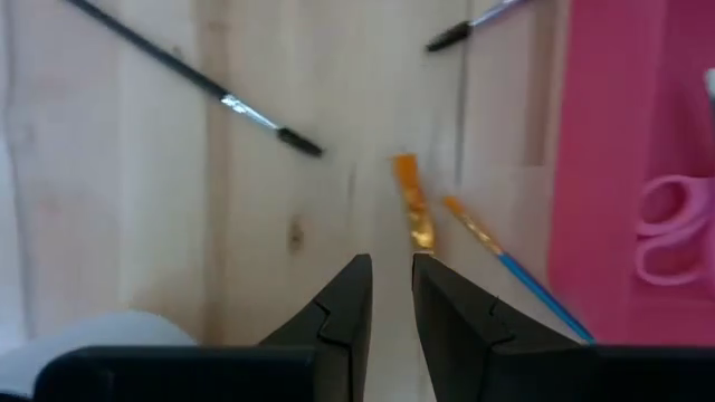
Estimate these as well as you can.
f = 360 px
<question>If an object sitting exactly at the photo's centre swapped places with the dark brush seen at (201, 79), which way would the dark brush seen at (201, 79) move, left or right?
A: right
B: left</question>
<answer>A</answer>
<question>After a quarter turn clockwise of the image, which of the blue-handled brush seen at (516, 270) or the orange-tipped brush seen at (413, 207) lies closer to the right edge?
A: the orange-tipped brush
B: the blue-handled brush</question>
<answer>A</answer>
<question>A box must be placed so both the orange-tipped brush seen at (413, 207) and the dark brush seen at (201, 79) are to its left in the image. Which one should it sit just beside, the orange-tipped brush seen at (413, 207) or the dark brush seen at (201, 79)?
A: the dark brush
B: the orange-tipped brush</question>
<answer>B</answer>
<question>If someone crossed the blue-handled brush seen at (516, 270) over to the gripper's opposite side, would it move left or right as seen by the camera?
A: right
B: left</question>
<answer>B</answer>
